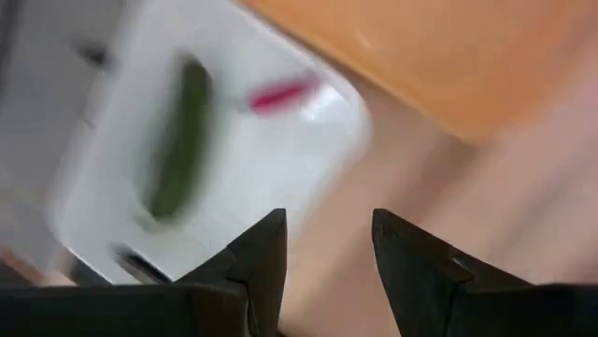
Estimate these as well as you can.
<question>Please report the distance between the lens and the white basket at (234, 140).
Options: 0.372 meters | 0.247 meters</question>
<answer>0.247 meters</answer>
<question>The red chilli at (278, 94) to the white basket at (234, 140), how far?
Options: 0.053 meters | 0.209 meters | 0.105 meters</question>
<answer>0.053 meters</answer>
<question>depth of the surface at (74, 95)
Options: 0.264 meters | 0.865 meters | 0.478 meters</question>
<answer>0.264 meters</answer>
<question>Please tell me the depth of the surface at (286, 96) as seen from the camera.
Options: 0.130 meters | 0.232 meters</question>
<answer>0.232 meters</answer>
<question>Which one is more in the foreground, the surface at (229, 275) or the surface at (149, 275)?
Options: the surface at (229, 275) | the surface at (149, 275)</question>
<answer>the surface at (229, 275)</answer>
